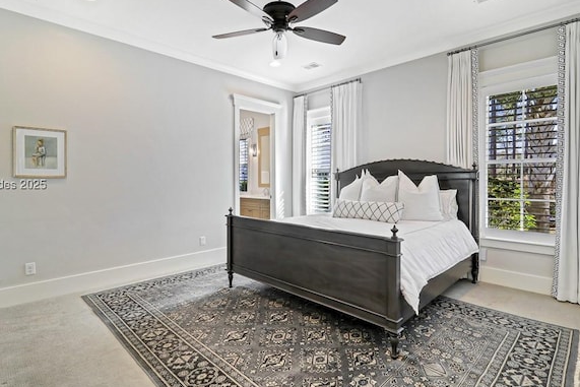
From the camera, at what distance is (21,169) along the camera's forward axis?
125 inches

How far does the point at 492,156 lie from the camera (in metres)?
3.73

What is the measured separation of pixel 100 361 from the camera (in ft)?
7.16

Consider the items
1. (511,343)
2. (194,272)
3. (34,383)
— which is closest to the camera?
(34,383)

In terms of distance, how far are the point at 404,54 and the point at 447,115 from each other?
107 cm

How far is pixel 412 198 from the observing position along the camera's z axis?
11.9 ft

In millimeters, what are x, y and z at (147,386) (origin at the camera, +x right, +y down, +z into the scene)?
(-841, 1140, 1917)

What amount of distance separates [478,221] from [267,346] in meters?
2.87

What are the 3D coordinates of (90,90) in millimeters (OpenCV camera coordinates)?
(-2251, -1163, 3590)

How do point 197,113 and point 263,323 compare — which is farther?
point 197,113

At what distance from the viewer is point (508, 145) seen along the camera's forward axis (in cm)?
360

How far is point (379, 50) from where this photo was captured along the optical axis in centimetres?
419

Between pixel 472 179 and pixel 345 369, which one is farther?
pixel 472 179

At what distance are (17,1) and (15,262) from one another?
2539mm

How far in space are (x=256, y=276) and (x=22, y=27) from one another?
3411 mm

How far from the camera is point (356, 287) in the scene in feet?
7.96

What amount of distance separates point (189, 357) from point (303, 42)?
3573mm

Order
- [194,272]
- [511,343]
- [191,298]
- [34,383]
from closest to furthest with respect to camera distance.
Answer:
[34,383]
[511,343]
[191,298]
[194,272]

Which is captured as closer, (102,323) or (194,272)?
(102,323)

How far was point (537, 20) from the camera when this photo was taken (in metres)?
3.27

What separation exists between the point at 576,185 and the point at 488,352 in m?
1.99

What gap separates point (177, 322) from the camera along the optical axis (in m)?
2.73

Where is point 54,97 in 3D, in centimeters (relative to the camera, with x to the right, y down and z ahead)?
(-249, -102, 335)
